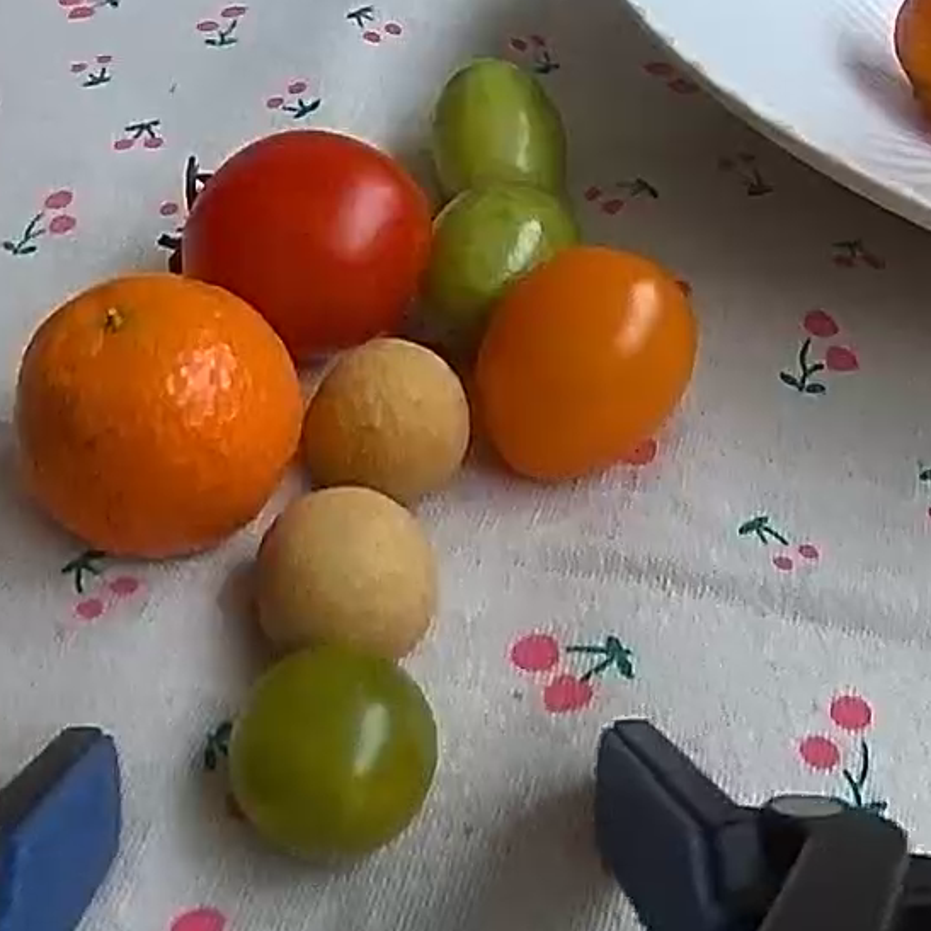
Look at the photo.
* **camera range to the red tomato located at x=303, y=223:** 8 inches.
* **the smooth orange fruit located at x=154, y=392 camera distance:** 7 inches.
